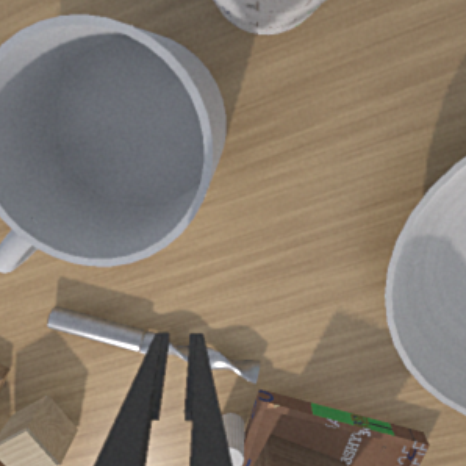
### Which is closer to the manipulator's fingertips, the mug near 94,139 or the block near 35,440?
(A) the block (B) the mug
(B) the mug

### Relative to my fingertips, how far to the side is the drill bit near 138,340?
(A) right: 0.03 m (B) left: 0.03 m
(B) left: 0.03 m

### Up-down offset from the TCP line to the cap near 235,437, per the wrist camera?
(A) down: 0.11 m (B) up: 0.11 m
(A) down: 0.11 m

### Which way should you move, and how far in each direction, so you point directly at the surface at 344,172?
(A) right: 0.08 m, then down: 0.03 m (B) right: 0.08 m, then up: 0.03 m (C) left: 0.08 m, then down: 0.03 m (D) left: 0.08 m, then up: 0.03 m
(B) right: 0.08 m, then up: 0.03 m

### Teleop check — nudging the hand 0.2 m forward, would it still be short of the surface at 344,172?
(A) Yes (B) No
(B) No

### Should the TCP slide left or right to align with the cap near 235,437?
(A) right (B) left
(A) right

